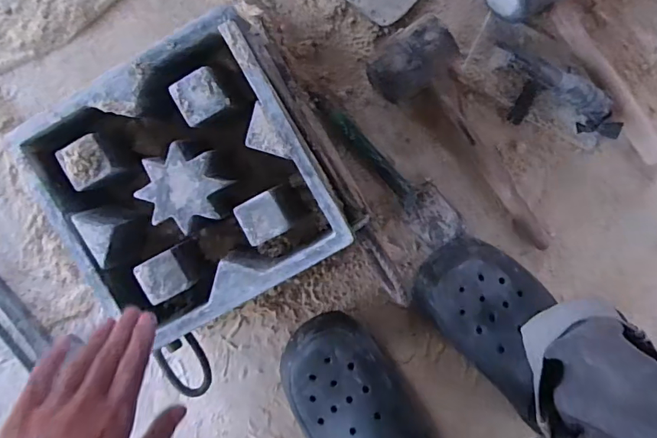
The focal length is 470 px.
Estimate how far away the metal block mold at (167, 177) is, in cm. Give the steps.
Edges: (79, 271), (319, 125)
True size ≈ 28.1 cm
Apparent size = √((319 − 79)² + (271 − 125)²) = 281 px
Depth = focal length × true size / apparent size = 470 × 28.1 / 281 = 47.0 cm
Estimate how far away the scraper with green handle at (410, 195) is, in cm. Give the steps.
Edges: (315, 90), (443, 245)
True size ≈ 22.5 cm
Apparent size = √((443 − 315)² + (245 − 90)²) = 201 px
Depth = focal length × true size / apparent size = 470 × 22.5 / 201 = 52.6 cm
